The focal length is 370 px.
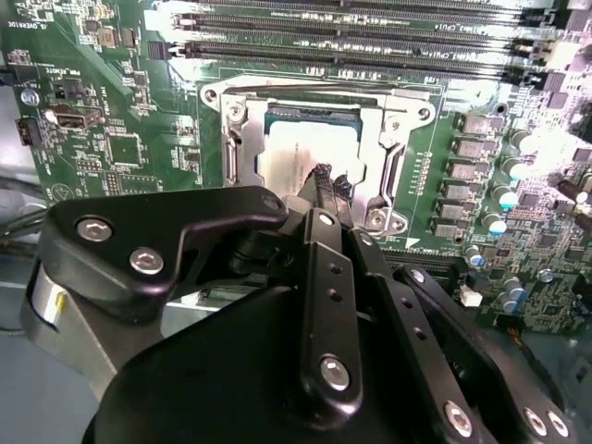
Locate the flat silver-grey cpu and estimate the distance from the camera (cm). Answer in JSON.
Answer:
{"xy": [291, 157], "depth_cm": 16.6}

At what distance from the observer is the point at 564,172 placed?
0.542 feet

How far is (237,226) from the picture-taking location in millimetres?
99

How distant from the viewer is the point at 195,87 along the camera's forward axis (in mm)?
163

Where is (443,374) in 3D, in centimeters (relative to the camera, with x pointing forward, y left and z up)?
(7.4, -3.0, -3.1)

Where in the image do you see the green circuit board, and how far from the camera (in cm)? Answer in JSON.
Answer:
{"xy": [112, 111], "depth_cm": 17.2}

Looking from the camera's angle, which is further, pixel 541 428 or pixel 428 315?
pixel 428 315

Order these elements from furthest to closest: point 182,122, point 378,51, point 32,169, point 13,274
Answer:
point 13,274 → point 32,169 → point 182,122 → point 378,51

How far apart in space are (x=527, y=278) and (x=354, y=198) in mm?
107

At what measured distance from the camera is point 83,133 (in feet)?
0.58

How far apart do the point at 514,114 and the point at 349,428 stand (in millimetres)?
150

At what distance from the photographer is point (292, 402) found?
0.200 ft

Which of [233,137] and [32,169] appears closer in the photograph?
[233,137]

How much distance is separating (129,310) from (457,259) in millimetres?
168

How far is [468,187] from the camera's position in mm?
167

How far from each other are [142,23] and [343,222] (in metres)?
0.12

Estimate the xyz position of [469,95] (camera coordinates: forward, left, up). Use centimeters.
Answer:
(15.4, -7.4, 5.2)

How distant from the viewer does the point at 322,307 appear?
0.249 ft

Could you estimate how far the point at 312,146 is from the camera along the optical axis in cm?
16.2
